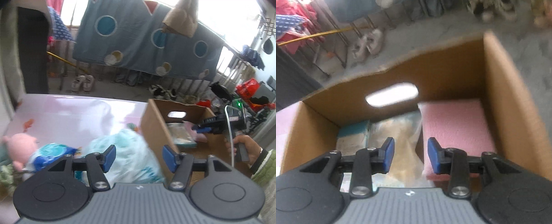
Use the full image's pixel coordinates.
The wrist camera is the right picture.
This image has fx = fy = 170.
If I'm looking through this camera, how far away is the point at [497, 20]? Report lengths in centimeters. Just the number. 91
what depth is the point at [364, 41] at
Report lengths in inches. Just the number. 45
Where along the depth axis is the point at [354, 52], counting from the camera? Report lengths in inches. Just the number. 44
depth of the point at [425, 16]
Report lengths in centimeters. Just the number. 111
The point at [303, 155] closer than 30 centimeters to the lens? yes
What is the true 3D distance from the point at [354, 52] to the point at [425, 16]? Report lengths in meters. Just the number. 0.59
